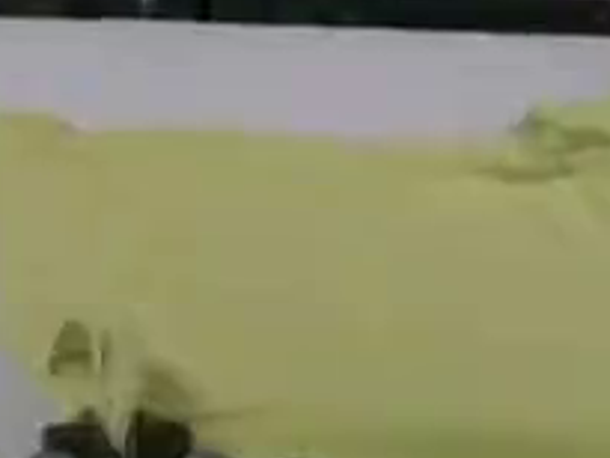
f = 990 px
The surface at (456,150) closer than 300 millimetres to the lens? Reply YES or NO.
NO.
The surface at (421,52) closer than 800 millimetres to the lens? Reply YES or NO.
YES.
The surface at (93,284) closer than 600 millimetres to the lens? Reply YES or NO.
YES.
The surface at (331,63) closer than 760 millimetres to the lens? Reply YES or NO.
YES.
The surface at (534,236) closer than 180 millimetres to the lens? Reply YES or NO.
NO.
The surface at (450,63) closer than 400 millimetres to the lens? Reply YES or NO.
NO.
